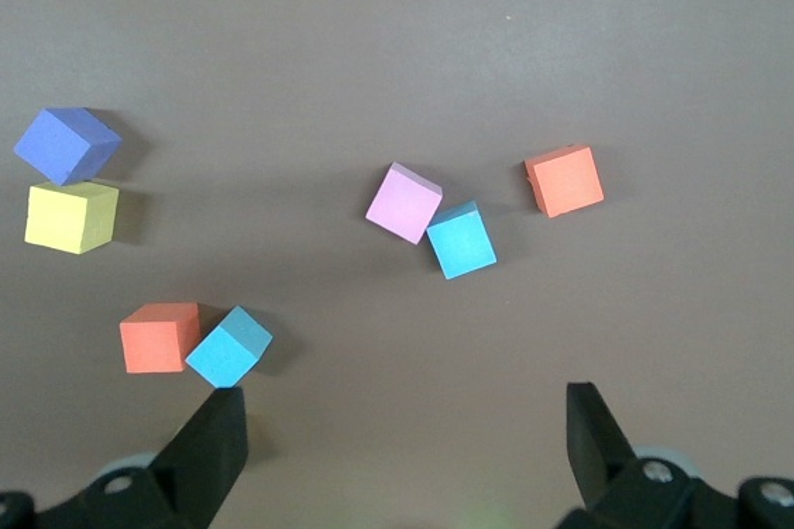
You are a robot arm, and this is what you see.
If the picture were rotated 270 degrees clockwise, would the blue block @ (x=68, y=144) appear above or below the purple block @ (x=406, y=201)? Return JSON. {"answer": "below"}
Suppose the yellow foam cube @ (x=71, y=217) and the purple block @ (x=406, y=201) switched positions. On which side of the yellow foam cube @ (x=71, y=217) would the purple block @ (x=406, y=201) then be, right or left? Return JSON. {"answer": "left"}
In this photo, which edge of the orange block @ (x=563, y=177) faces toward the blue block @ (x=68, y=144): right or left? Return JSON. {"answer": "left"}
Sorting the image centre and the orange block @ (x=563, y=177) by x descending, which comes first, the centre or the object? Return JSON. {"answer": "the object"}
